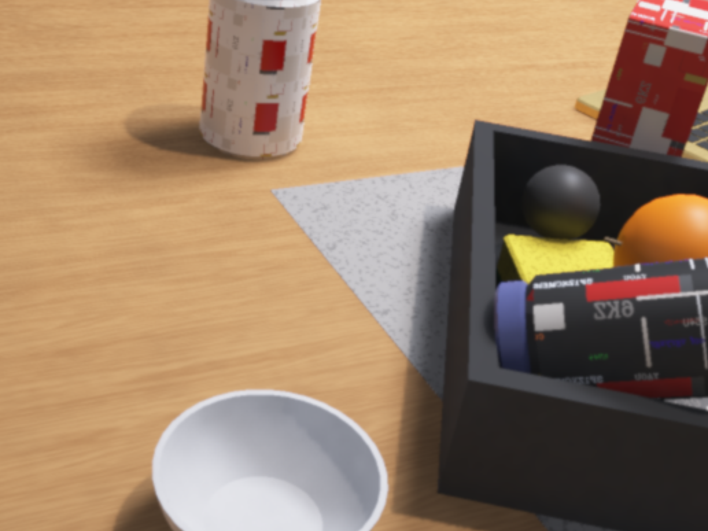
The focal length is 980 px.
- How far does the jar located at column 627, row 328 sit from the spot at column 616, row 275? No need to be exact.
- 0.03 m
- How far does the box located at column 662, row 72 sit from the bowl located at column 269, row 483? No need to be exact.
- 0.41 m
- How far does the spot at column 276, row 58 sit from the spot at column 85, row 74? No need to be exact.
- 0.23 m
